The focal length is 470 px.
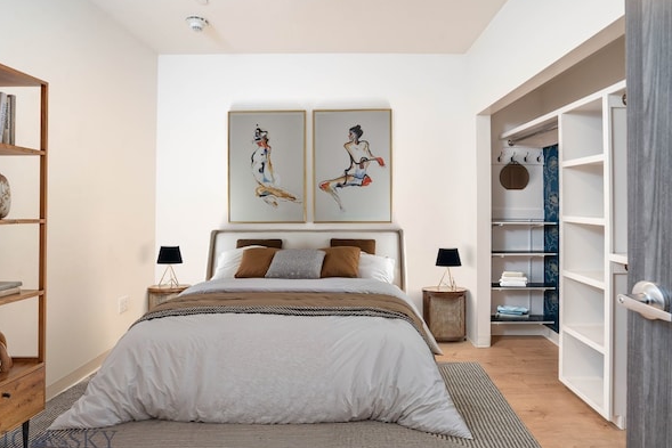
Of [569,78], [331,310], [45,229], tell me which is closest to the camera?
[45,229]

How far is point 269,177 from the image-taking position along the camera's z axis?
473cm

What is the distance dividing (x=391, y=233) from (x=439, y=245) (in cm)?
50

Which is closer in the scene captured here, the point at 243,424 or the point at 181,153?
the point at 243,424

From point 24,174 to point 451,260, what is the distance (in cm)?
332

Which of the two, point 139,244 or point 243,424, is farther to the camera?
point 139,244

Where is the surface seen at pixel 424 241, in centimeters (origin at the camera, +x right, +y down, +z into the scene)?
(89, 17, 467)

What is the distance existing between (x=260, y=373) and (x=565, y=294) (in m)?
2.04

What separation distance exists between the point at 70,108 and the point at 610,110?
3.50m

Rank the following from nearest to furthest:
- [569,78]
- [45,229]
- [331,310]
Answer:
1. [45,229]
2. [331,310]
3. [569,78]

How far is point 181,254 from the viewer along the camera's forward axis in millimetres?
4730

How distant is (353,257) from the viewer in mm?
4117

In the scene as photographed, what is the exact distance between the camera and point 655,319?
35.0 inches

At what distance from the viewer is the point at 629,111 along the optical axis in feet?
3.28

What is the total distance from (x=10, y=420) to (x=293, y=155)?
3208mm

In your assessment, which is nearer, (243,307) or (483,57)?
(243,307)

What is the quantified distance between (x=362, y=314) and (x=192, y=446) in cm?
116

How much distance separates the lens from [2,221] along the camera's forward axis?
218 cm

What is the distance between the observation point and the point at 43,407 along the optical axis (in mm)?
2367

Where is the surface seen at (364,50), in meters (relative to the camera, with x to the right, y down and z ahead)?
(0.28, -1.70, 4.59)

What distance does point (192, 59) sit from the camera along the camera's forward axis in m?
4.75

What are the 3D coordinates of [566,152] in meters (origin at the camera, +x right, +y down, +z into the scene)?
(1.53, -0.48, 3.08)

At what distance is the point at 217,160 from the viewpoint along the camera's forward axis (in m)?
4.76
